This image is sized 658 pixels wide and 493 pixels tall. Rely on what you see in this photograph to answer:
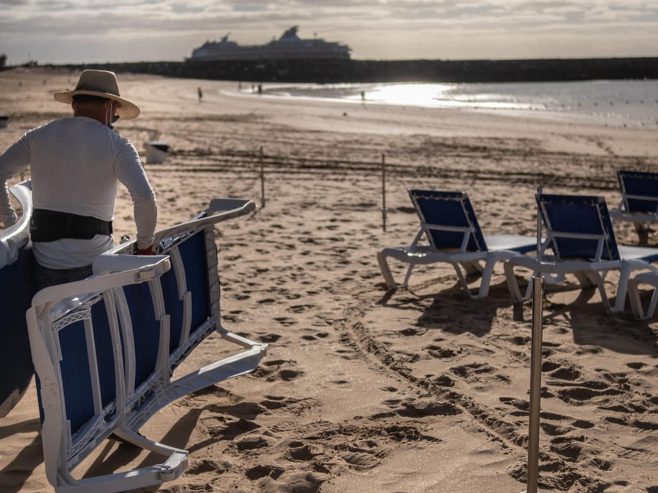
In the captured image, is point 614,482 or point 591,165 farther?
point 591,165

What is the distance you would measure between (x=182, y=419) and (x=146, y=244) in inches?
43.1

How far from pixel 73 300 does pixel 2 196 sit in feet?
3.49

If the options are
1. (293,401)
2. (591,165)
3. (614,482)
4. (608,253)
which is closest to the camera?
(614,482)

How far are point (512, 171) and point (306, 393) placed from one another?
11099 millimetres

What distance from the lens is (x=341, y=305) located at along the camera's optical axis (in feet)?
19.3

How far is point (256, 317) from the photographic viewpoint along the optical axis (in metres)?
5.54

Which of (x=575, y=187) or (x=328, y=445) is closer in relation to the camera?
(x=328, y=445)

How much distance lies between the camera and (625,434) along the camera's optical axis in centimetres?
368

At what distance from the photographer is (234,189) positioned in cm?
1186

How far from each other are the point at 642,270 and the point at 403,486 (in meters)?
3.61

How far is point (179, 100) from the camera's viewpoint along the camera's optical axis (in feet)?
145

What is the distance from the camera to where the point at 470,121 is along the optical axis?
100 feet

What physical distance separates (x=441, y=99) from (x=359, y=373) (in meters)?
63.4

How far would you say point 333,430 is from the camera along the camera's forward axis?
12.3ft

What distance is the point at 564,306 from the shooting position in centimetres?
590

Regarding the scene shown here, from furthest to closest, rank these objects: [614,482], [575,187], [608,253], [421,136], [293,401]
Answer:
[421,136] → [575,187] → [608,253] → [293,401] → [614,482]

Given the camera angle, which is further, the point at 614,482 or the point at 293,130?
the point at 293,130

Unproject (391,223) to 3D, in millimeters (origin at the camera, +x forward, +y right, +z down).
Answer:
(9066, 716, -267)

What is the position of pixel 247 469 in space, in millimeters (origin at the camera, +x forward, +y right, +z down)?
(3356, -344, 939)

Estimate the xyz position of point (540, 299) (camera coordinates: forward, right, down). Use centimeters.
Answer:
(262, 70, 17)

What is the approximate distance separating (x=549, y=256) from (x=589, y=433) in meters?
2.69

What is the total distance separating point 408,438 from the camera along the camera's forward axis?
12.0 feet
